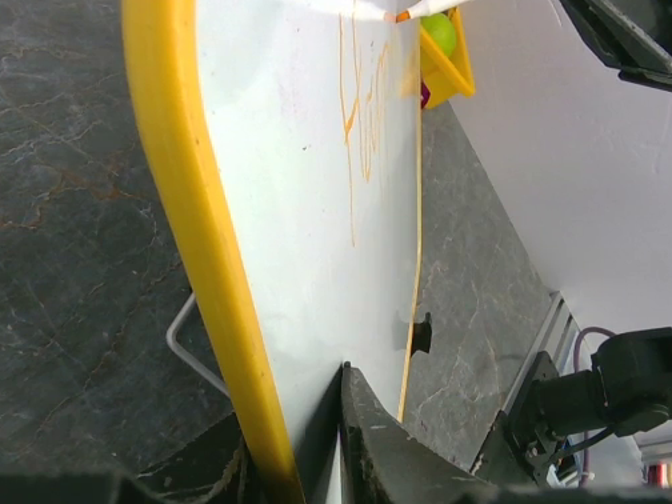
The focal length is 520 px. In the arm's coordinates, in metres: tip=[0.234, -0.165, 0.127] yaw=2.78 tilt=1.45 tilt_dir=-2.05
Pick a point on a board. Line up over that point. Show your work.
Board: pixel (276, 99)
Where the gripper would land: (305, 381)
Offset right in the picture ≈ -0.060 m
Offset up in the picture ≈ 0.012 m
Picture right, in the arm's axes = (cos(yaw), sin(yaw)) = (cos(2.78), sin(2.78)) = (-0.935, 0.354)
Picture up, in the arm's axes = (-sin(yaw), cos(yaw)) = (-0.354, -0.935)
Move = offset right * picture right + offset up * picture up = -0.060 * (-0.935, 0.354) + 0.012 * (-0.354, -0.935) = (0.052, -0.032) m
New position = tip + move = (0.234, -0.165) + (0.052, -0.032) = (0.286, -0.197) m
Distance to move = sqrt(0.052^2 + (-0.032)^2) = 0.061 m
Lined up before moving (within 0.02 m)? 0.061 >= 0.02, so no
